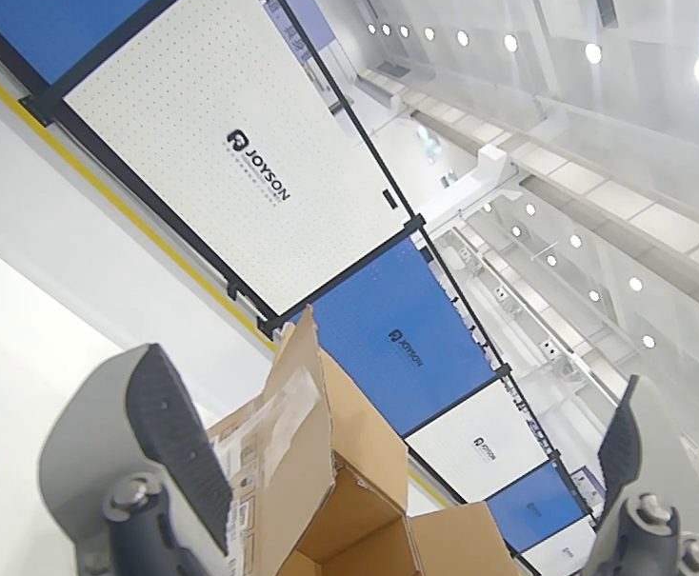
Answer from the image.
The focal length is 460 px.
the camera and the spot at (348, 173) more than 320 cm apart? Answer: no
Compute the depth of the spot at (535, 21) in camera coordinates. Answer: about 676 cm
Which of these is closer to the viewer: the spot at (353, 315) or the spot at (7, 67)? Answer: the spot at (7, 67)
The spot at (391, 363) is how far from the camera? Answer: about 320 cm
